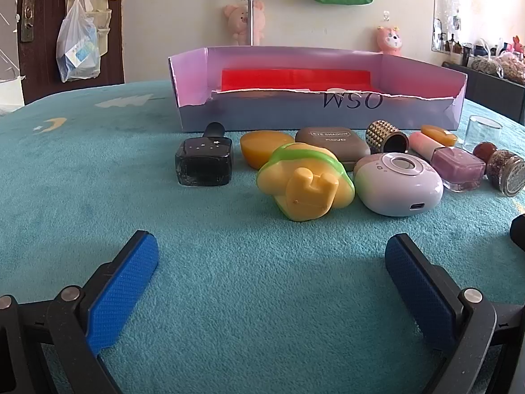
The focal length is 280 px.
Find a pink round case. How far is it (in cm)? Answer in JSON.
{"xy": [395, 184], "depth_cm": 12.8}
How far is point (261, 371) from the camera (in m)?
0.064
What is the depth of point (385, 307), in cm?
8.4
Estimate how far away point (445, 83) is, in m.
0.286
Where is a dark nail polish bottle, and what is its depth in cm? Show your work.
Pixel: (204, 160)
Edges: (176, 154), (232, 154)
Size in pixels = 232 - 176 = 56 px
Actual size ≈ 3.4 cm
Distance from the camera = focal length × actual size / size in pixels = 280 × 3.4 / 56 = 17.0 cm
